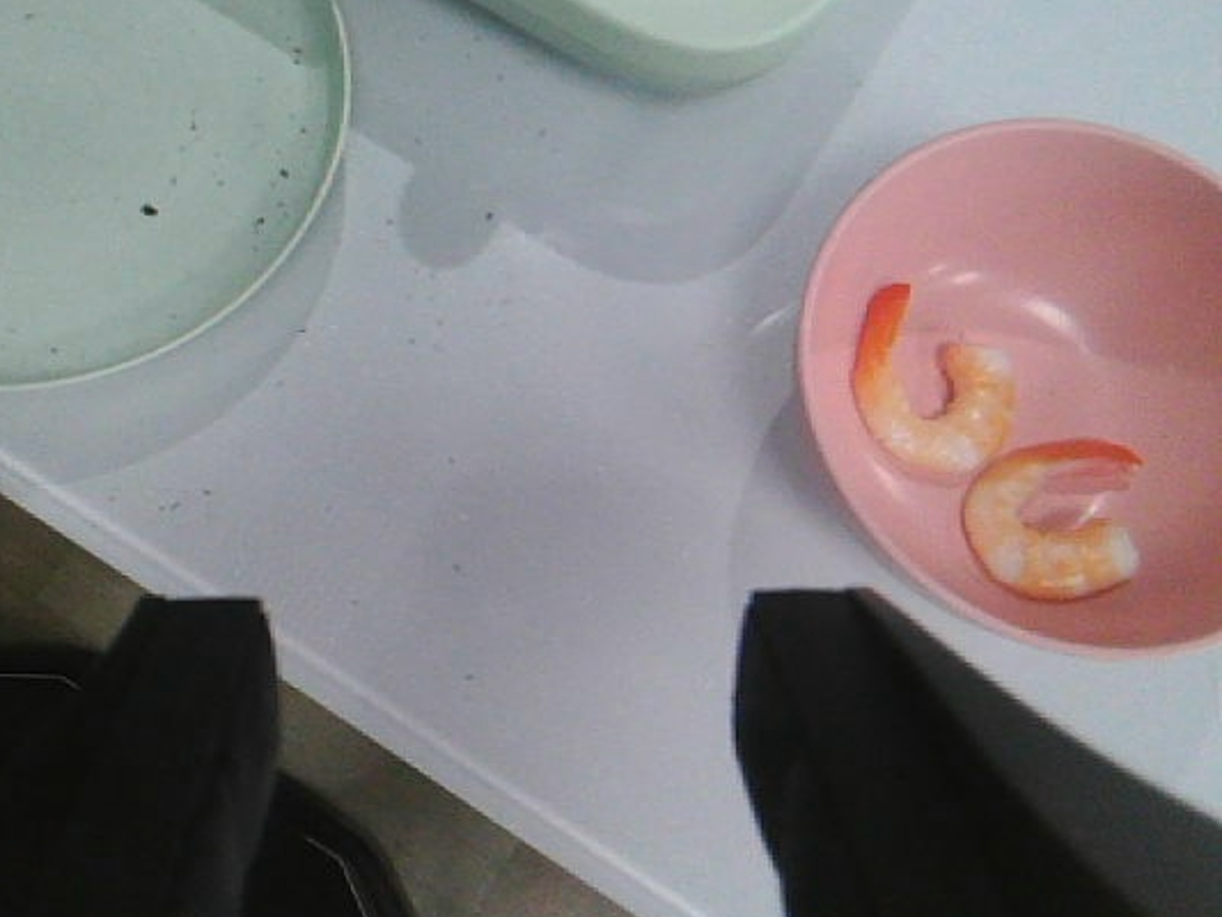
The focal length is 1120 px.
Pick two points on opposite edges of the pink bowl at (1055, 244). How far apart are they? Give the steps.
Real span ≈ 13.0 cm
Opposite edges: (1011, 122), (1011, 631)
Span in the image = 631 - 122 = 509 px
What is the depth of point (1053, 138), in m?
0.296
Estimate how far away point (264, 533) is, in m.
0.313
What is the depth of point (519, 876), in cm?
100.1
